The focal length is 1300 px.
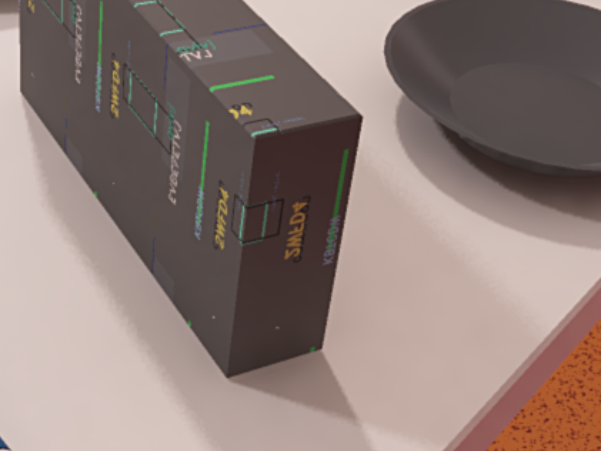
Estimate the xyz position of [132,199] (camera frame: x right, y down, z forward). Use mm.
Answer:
(-60, -9, 465)

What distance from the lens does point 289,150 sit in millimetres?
381

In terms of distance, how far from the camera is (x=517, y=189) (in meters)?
0.539

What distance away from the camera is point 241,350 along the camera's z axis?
0.423m

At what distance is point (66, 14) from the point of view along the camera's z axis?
1.581ft

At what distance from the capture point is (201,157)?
40.5 cm

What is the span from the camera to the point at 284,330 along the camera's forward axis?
1.404 feet

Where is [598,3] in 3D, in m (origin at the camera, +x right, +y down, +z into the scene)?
(0.158, -0.117, 0.689)

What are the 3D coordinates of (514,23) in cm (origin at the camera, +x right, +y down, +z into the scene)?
(10.3, -9.7, 62.5)

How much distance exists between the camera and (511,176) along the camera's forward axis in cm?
54.6

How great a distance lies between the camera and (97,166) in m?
0.489

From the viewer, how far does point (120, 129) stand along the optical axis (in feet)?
1.509
